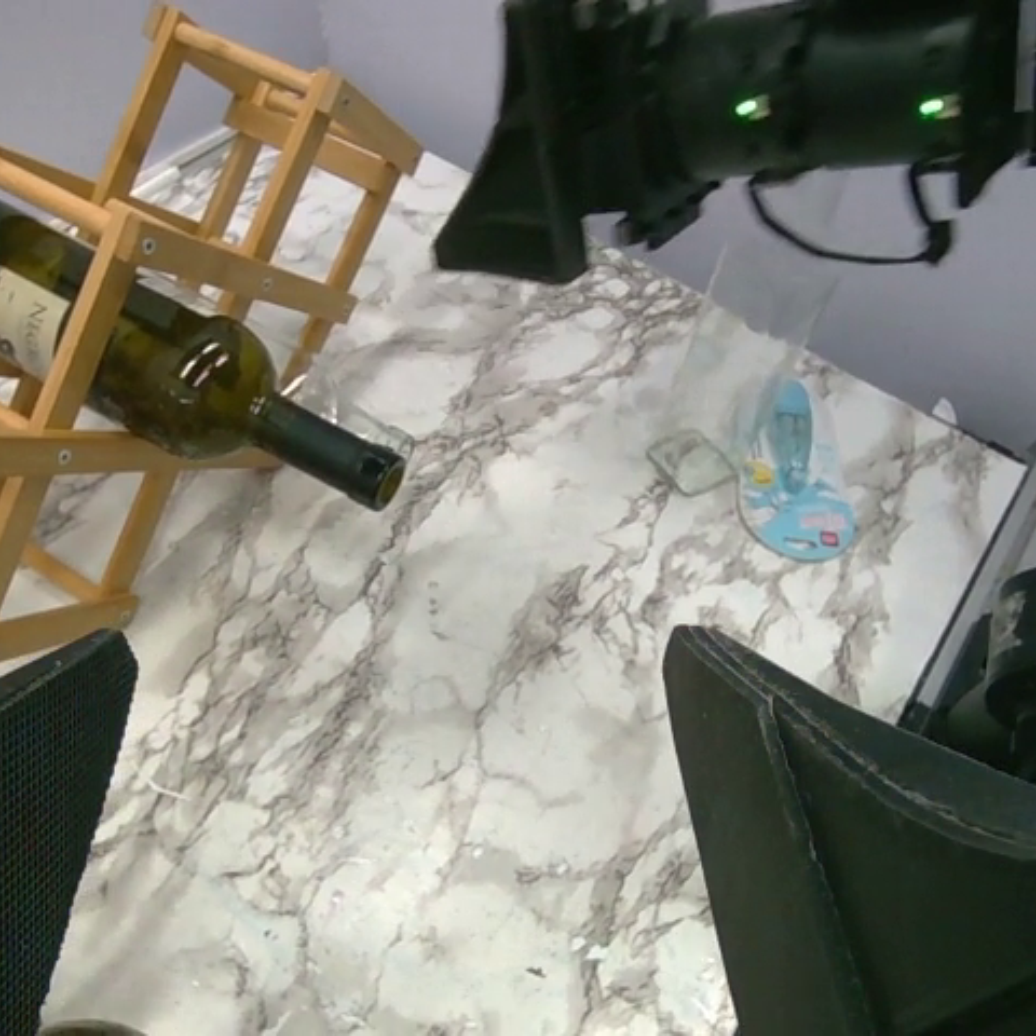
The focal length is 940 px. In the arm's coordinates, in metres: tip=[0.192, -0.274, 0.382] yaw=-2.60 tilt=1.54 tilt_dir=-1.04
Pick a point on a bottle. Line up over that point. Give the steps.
Bottle: at (182, 387)
Going straight down, the gripper lands: below the image
Gap right in the image ≈ -0.098 m
Gap up in the image ≈ 0.250 m
Image right, in the arm's axes = (cos(yaw), sin(yaw)) = (cos(-2.60), sin(-2.60)) = (-0.857, -0.516)
Image up, in the arm's axes = (-sin(yaw), cos(yaw)) = (0.516, -0.857)
Move = gap right · image right + gap up · image up = -0.098 · (-0.857, -0.516) + 0.250 · (0.516, -0.857) = (0.213, -0.164) m
Target = tip + move = (0.192, -0.274) + (0.213, -0.164) = (0.405, -0.438) m
Distance to move = √(0.213² + (-0.164)²) = 0.269 m
Lined up before moving (within 0.02 m)? 0.269 ≥ 0.02, so no
